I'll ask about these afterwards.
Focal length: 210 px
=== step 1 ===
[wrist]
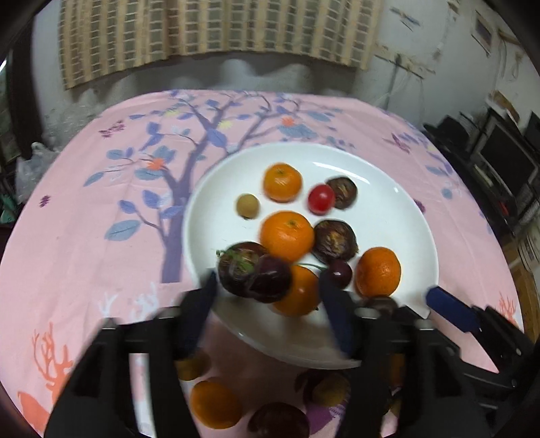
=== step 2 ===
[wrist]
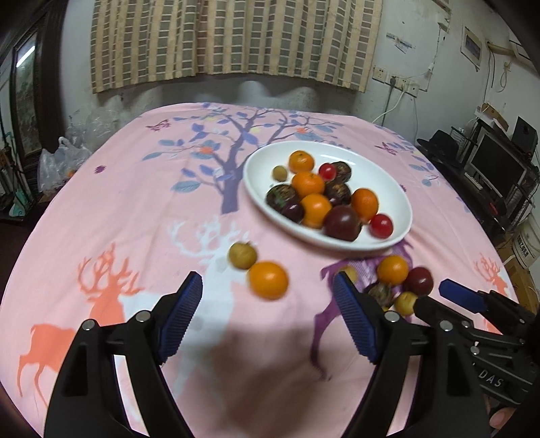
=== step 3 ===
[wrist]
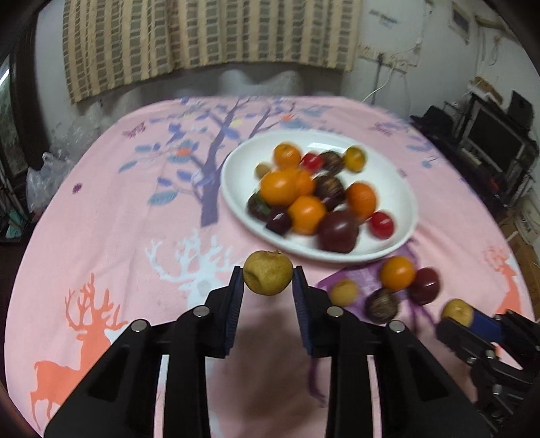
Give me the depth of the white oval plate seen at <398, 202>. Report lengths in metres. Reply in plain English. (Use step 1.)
Estimated at 0.223 m.
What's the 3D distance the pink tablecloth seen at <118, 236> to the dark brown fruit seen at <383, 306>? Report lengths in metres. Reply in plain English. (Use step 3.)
The distance is about 0.296 m.
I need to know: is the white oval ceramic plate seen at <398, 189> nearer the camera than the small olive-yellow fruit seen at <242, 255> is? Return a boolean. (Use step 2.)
false
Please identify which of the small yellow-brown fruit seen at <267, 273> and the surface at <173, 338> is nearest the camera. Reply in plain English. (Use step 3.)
The surface at <173, 338> is in front.
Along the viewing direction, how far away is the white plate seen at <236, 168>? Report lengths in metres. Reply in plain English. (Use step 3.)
I'd estimate 0.266 m.
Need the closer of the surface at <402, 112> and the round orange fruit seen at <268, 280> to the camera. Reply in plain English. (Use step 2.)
Going with the round orange fruit seen at <268, 280>.
